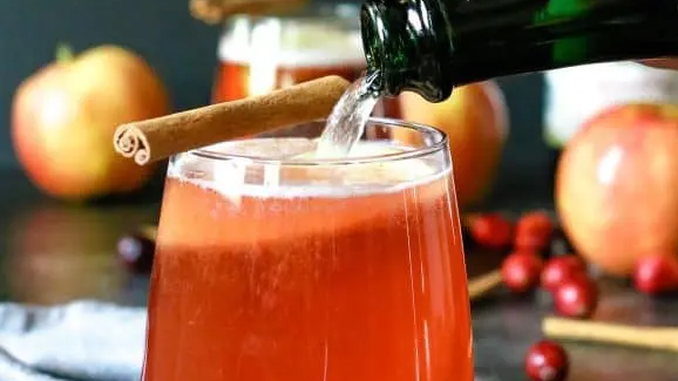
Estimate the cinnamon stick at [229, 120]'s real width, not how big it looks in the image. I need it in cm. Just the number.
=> 1.0
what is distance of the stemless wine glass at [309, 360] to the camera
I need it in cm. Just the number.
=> 52.4
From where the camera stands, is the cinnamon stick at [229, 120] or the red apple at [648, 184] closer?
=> cinnamon stick
